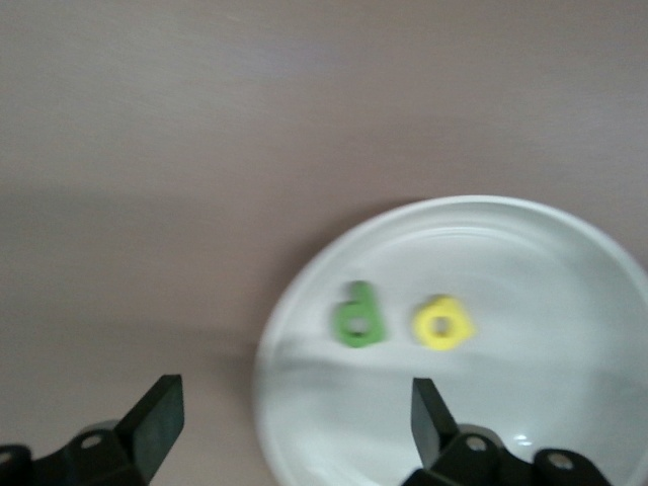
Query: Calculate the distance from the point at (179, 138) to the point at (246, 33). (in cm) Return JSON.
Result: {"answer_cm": 6.0}
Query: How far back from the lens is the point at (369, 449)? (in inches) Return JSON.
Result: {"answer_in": 8.6}
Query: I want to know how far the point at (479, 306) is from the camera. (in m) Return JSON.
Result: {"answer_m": 0.201}
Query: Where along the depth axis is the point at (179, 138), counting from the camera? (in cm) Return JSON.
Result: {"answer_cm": 19.4}
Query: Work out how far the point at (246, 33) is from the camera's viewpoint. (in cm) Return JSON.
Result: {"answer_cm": 18.5}
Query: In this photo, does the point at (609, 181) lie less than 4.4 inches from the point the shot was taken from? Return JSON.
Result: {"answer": false}
